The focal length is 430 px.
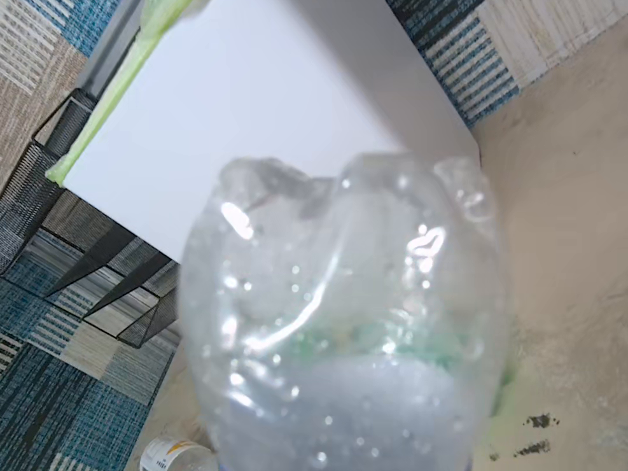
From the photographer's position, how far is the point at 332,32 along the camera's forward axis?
0.314 m

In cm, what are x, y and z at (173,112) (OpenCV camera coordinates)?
(-10.6, -8.5, 34.9)

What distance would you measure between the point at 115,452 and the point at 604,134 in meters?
0.923

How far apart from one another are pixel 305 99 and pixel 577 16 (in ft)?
1.223

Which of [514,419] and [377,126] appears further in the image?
[377,126]

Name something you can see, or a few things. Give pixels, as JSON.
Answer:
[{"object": "clear blue-labelled bottle", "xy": [340, 337]}]

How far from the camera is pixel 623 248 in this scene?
0.986 ft

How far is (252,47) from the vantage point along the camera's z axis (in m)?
0.303

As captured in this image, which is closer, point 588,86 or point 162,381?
point 588,86

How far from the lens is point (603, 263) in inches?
12.04

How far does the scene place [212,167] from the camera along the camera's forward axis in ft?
1.232

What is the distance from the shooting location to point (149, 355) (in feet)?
3.163

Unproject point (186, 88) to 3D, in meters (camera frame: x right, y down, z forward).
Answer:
(-0.091, -0.098, 0.334)

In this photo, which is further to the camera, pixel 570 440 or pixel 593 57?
pixel 593 57

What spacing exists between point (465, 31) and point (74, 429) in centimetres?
88.7

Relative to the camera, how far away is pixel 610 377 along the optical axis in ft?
0.827

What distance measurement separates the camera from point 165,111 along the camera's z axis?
349 millimetres

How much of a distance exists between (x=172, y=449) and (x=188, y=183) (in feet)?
1.018
